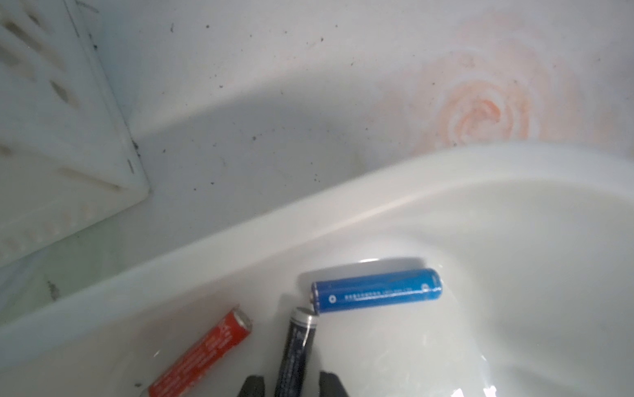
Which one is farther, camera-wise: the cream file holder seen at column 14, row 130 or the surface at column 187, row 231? the surface at column 187, row 231
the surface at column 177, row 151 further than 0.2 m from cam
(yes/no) no
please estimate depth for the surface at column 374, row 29 about 0.110 m
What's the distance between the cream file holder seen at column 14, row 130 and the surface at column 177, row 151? about 0.046 m
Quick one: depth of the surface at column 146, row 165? about 0.096 m
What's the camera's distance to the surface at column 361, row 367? about 0.093 m
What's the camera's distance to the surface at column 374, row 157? about 0.104 m
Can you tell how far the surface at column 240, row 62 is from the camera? about 0.104 m
